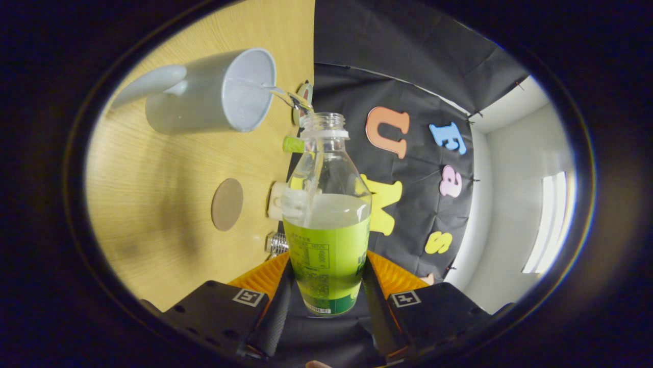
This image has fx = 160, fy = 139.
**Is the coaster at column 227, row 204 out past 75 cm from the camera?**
No

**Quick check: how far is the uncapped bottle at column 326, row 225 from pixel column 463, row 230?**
145.2 cm

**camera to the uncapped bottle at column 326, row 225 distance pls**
8.9 cm

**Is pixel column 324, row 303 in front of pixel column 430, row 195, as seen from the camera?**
Yes

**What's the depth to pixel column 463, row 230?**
96.4 cm

